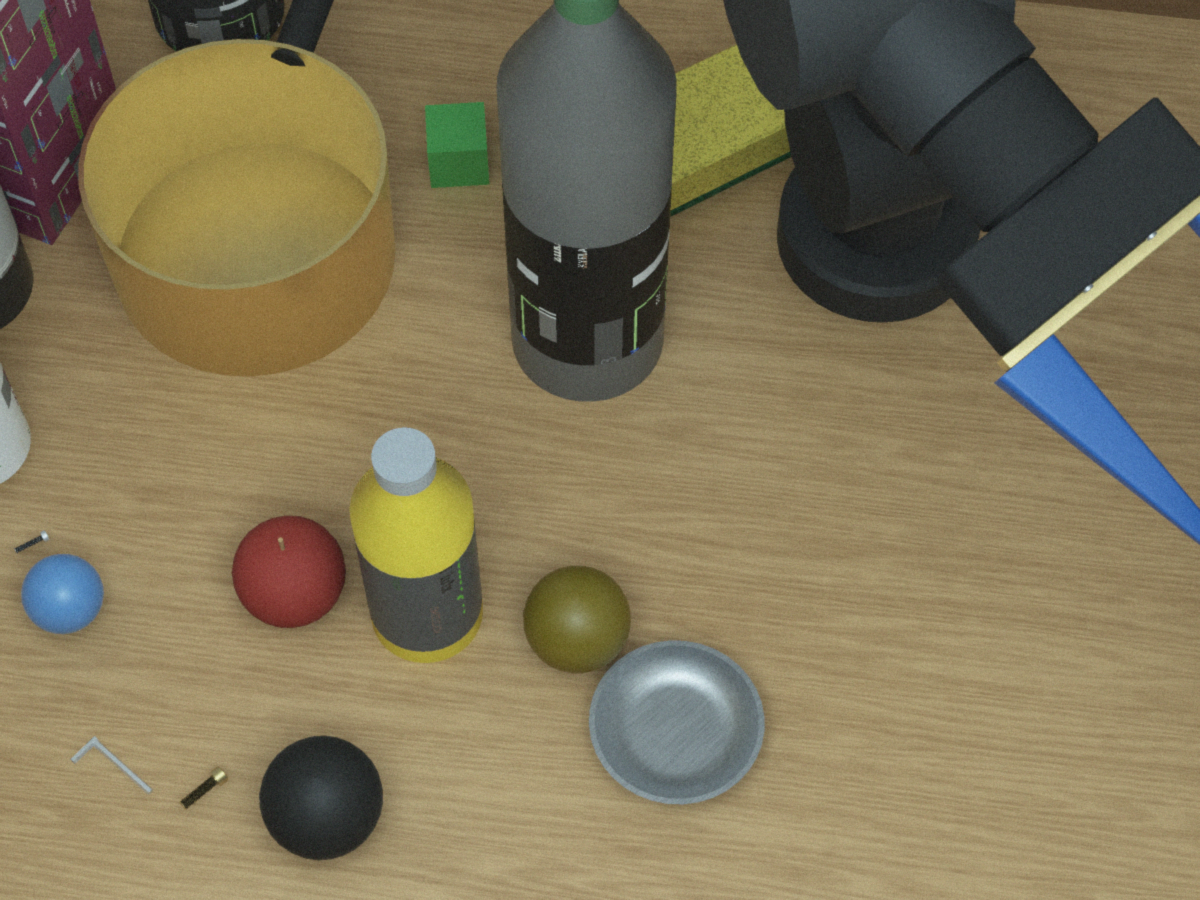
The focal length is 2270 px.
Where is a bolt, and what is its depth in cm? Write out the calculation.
Location: (205, 787)
Opposite edges: (182, 805), (223, 772)
Size in pixels = √((223 − 182)² + (805 − 772)²) = 53 px
True size ≈ 2.7 cm
Distance = focal length × true size ÷ size in pixels = 2270 × 2.7 ÷ 53 = 115.6 cm
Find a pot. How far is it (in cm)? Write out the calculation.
Location: (243, 201)
Opposite edges: (186, 48), (310, 362)
Size in pixels = √((310 − 186)² + (362 − 48)²) = 338 px
True size ≈ 19.2 cm
Distance = focal length × true size ÷ size in pixels = 2270 × 19.2 ÷ 338 = 128.9 cm
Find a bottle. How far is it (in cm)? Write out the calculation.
Location: (417, 549)
Opposite edges: (357, 551), (475, 538)
Size in pixels = √((475 − 357)² + (551 − 538)²) = 119 px
True size ≈ 5.9 cm
Distance = focal length × true size ÷ size in pixels = 2270 × 5.9 ÷ 119 = 112.5 cm
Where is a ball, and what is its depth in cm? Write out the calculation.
Location: (62, 593)
Opposite edges: (21, 594), (103, 594)
Size in pixels = 103 − 21 = 82 px
True size ≈ 4.2 cm
Distance = focal length × true size ÷ size in pixels = 2270 × 4.2 ÷ 82 = 116.3 cm
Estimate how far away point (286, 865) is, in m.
1.154
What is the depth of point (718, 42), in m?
1.412
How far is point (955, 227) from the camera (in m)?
1.303
